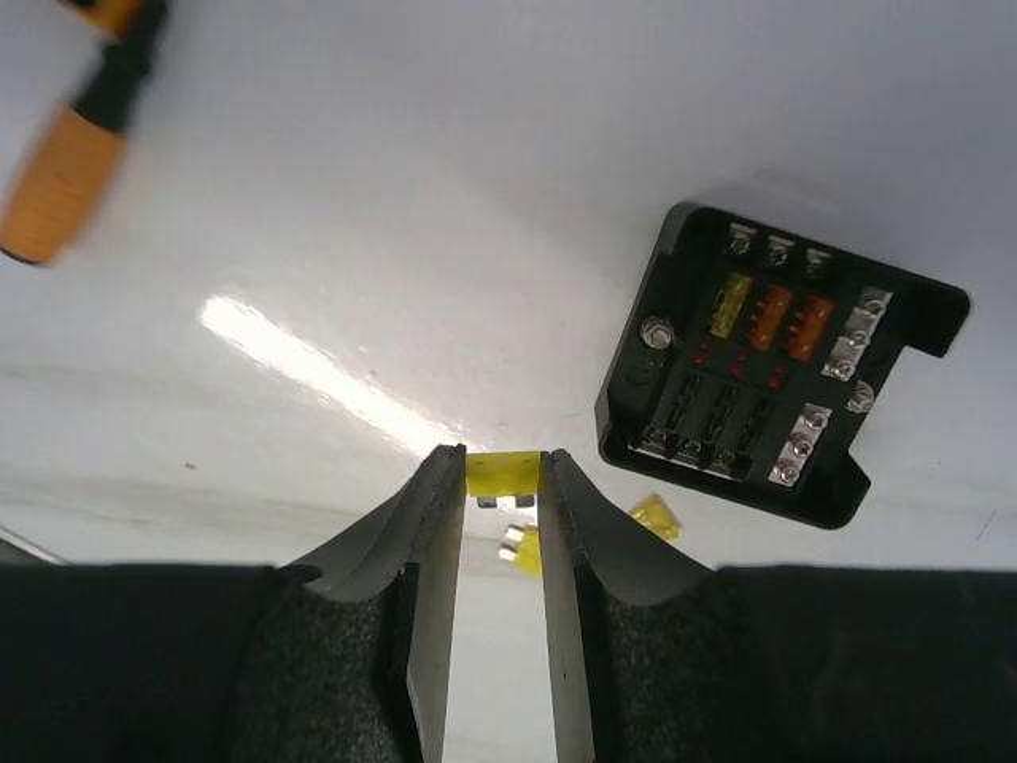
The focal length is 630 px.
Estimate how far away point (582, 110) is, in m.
0.197
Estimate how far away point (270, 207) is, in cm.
21.5
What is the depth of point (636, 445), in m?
0.208
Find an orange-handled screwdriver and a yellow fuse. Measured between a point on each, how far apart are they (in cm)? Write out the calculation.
Orange-handled screwdriver: pixel (61, 183), depth ≈ 19.8 cm
Yellow fuse: pixel (733, 294), depth ≈ 18.2 cm
Offset across the image ≈ 21.3 cm
Depth offset = 19.8 - 18.2 = 1.6 cm
Distance = √(offset across the image² + depth offset²) = √(21.3² + 1.6²) = 21.4 cm
